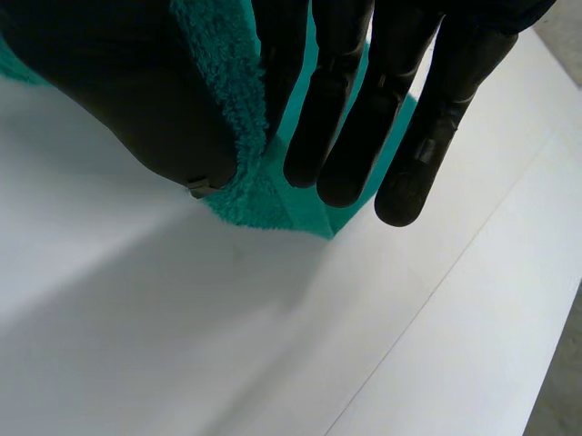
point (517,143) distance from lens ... 0.42 m
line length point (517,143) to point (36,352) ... 0.49 m
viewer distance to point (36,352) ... 0.17 m
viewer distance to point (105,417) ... 0.17 m
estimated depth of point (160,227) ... 0.21 m
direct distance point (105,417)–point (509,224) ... 0.37 m
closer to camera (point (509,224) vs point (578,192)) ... Point (509,224)
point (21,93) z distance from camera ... 0.20 m
